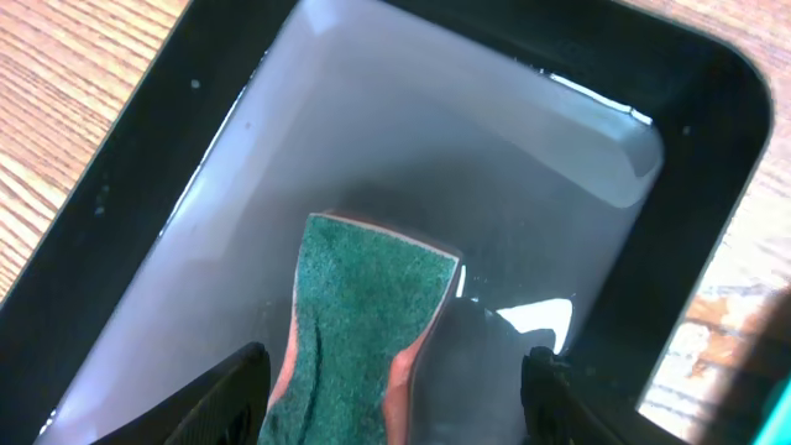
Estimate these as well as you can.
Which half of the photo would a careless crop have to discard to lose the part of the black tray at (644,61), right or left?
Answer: right
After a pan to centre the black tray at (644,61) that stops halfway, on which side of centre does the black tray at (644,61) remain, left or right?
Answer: right
